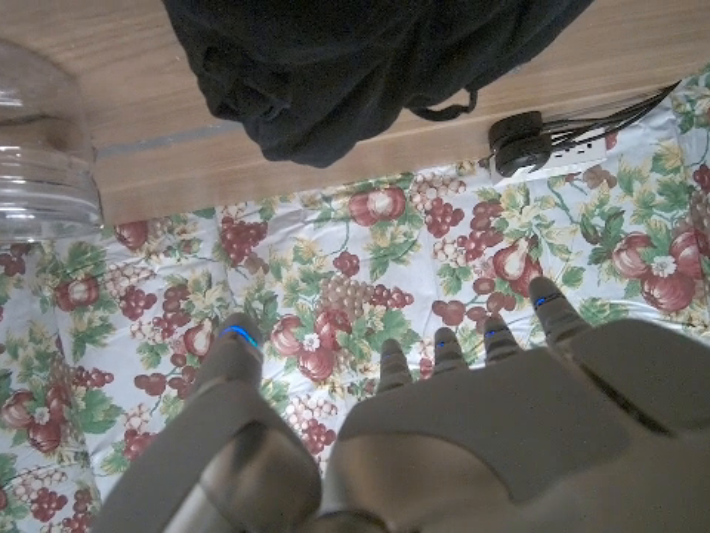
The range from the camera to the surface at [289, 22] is 134 millimetres.
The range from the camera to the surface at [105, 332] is 618 millimetres.
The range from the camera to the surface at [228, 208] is 597 millimetres.
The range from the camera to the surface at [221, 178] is 456 millimetres.
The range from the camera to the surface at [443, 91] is 201 millimetres.
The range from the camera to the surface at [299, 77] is 173 millimetres.
